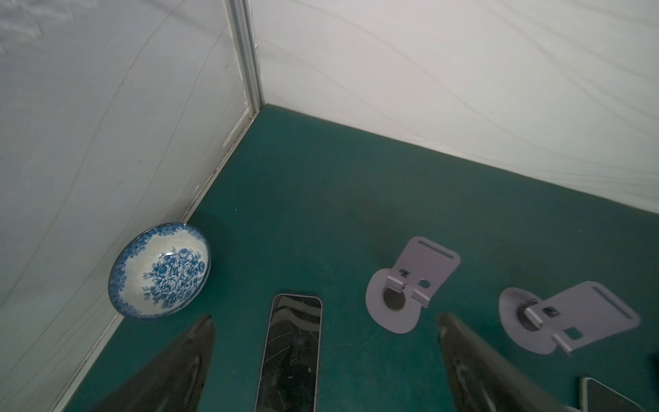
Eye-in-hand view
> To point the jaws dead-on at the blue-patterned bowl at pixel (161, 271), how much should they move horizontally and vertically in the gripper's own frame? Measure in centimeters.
Left by 24.2 cm, down by 15.4 cm.
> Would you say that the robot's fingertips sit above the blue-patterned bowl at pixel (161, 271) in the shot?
No.
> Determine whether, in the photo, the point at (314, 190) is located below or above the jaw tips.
Above.
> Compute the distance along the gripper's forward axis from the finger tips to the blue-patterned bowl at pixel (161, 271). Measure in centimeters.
19.5 cm.
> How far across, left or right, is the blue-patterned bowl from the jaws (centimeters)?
Left by 24.2 cm.
